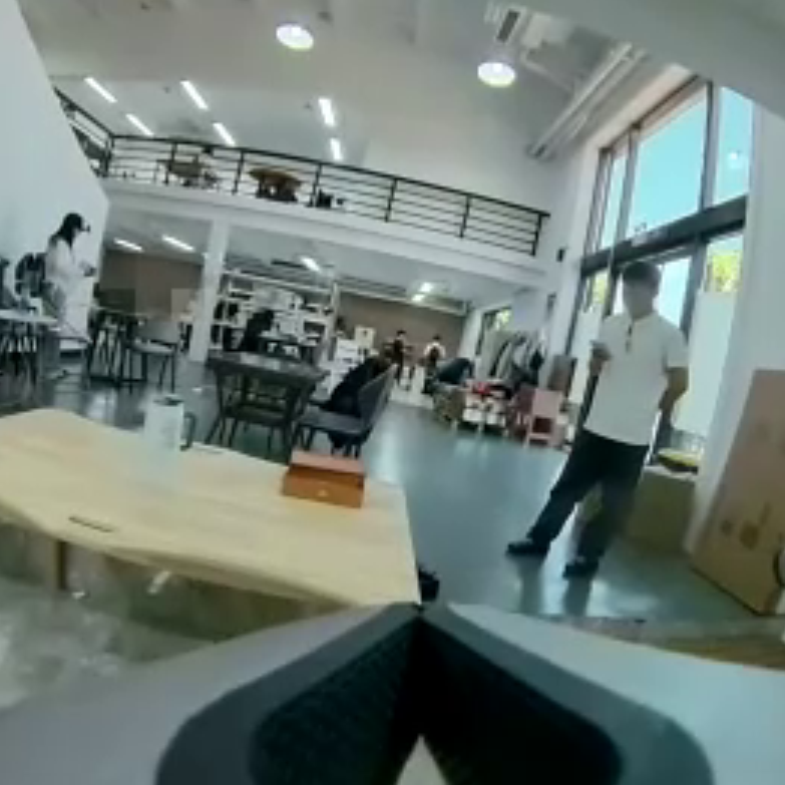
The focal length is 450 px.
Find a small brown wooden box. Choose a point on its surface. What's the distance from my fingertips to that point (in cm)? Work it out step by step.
Where the fingertips would meet: pixel (442, 590), depth ≈ 11.0 cm
Small brown wooden box: pixel (326, 479), depth ≈ 134.9 cm
Ahead = object depth − fingertip depth = 134.9 − 11.0 = 123.9 cm
Right of the fingertips ≈ -26.5 cm
Down from the fingertips ≈ 24.6 cm
Distance = √(ahead² + right² + down²) = √(123.9² + (-26.5)² + 24.6²) = 129.1 cm
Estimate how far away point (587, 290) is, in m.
5.840
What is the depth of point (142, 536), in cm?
82.7
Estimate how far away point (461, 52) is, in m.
5.952
